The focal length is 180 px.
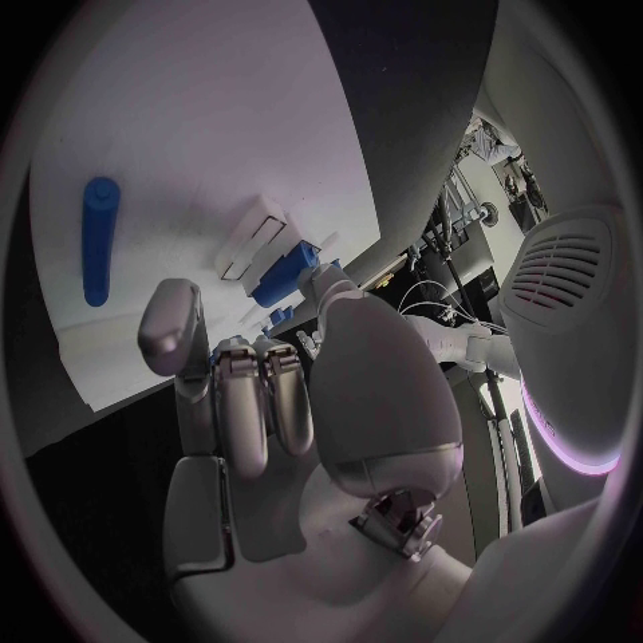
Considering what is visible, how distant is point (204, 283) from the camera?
12.8 centimetres

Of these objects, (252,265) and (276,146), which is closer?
(276,146)

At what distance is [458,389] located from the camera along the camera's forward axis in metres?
2.086

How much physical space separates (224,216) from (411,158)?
0.177 meters

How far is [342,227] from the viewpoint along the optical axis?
0.627 feet

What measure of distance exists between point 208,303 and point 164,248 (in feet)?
0.276

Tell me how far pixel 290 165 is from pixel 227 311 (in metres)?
0.156

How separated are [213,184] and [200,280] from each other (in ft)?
0.238

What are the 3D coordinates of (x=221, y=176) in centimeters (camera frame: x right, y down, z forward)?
(-4.6, -5.6, 6.9)

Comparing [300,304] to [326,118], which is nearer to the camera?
[326,118]

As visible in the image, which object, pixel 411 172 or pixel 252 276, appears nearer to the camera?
pixel 252 276

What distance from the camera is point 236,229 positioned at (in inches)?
4.15

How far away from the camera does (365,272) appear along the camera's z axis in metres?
0.581

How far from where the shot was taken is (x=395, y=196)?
0.657 feet

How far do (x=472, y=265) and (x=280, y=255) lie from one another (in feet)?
5.294

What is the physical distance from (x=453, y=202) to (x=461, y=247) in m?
0.414

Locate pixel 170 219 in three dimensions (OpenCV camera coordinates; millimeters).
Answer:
(-73, -41, 67)

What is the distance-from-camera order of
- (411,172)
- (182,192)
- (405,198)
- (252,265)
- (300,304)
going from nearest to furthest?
(182,192) → (252,265) → (411,172) → (405,198) → (300,304)

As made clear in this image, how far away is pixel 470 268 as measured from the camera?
1.103 meters

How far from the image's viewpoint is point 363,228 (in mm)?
229

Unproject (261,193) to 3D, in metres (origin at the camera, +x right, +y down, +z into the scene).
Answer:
(-0.033, -0.061, 0.094)

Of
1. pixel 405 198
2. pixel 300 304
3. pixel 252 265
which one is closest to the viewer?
pixel 252 265

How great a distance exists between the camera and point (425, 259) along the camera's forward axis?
1.337m
